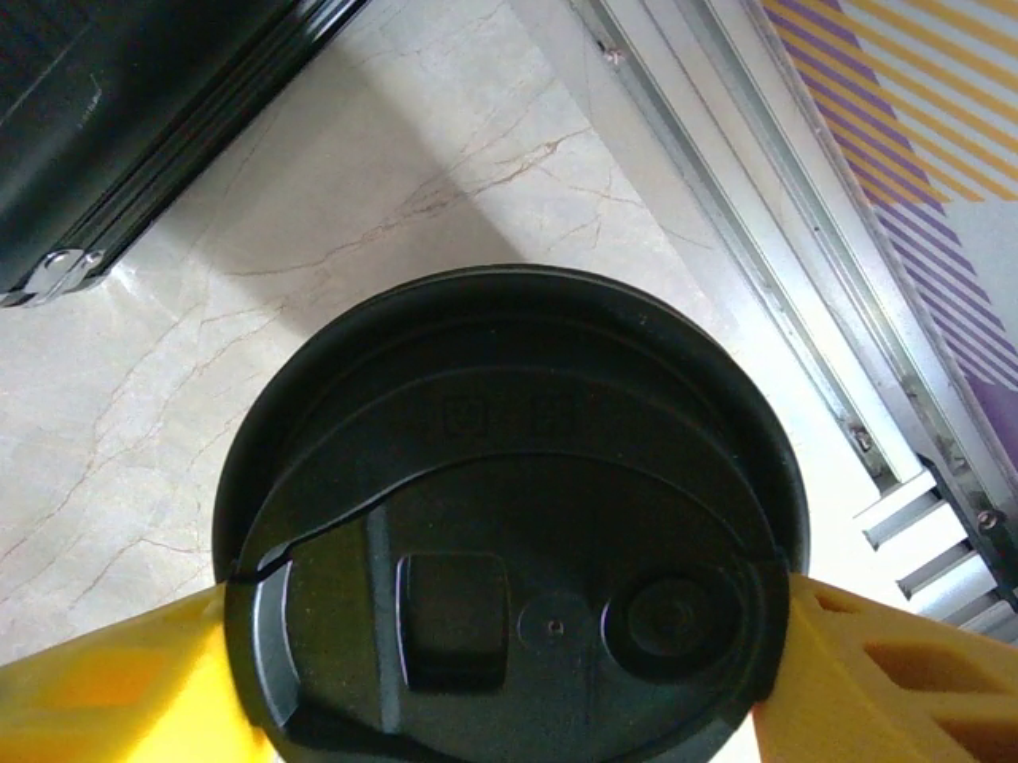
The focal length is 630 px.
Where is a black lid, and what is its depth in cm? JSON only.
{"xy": [509, 479], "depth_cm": 7.7}
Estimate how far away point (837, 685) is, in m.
0.066
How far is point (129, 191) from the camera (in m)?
0.139
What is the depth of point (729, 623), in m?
0.081
